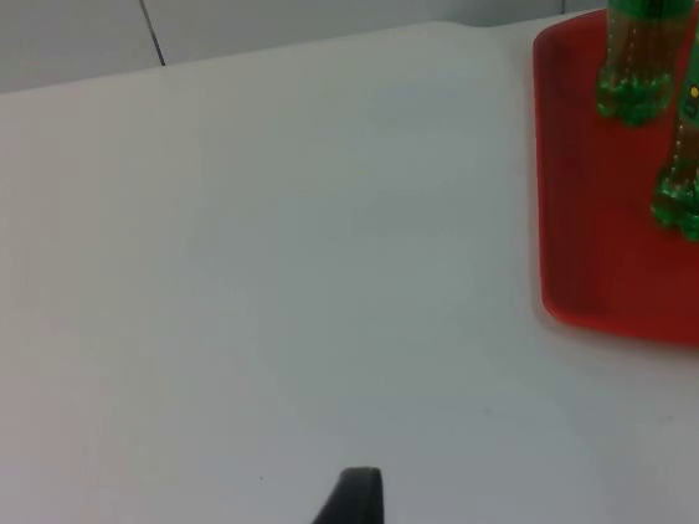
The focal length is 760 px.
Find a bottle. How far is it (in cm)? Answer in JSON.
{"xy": [647, 29], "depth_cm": 55.3}
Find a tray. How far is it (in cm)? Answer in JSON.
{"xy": [625, 277], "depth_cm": 51.7}
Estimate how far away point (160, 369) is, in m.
0.492
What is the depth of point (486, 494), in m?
0.425
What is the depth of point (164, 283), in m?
0.540
